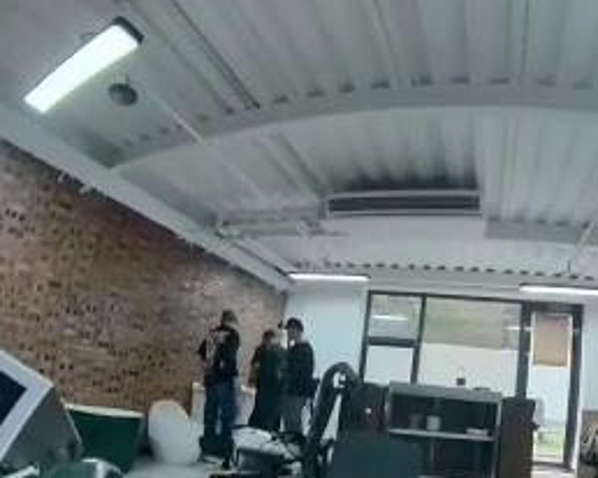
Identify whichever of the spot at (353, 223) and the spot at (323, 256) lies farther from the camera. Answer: I think the spot at (323, 256).
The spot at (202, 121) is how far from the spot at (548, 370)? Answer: About 420 centimetres.
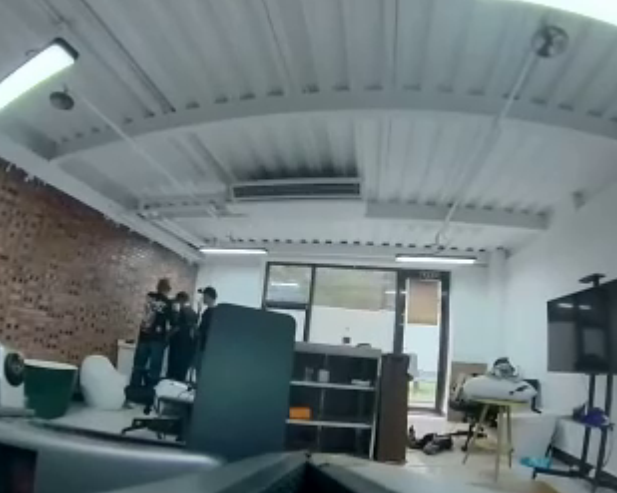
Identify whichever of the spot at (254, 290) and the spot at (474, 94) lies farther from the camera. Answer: I think the spot at (254, 290).
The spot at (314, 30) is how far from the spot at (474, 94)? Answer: About 126 centimetres.
